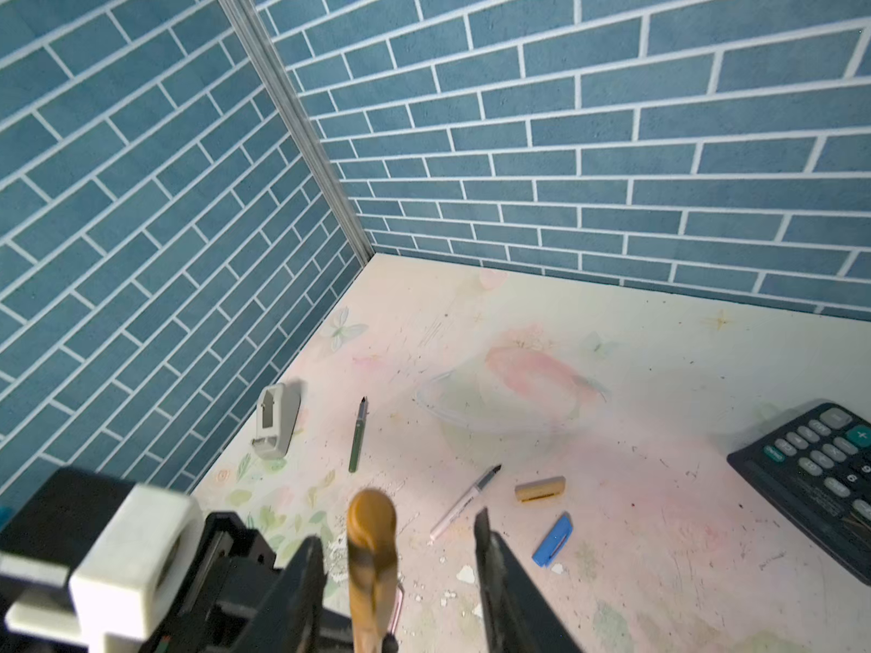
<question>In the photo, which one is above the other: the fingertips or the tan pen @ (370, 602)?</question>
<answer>the fingertips</answer>
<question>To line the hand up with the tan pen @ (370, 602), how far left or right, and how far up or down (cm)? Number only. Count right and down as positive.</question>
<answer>(-1, 2)</answer>
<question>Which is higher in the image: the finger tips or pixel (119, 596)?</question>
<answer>the finger tips</answer>
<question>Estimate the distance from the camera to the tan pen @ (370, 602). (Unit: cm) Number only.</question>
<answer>10</answer>
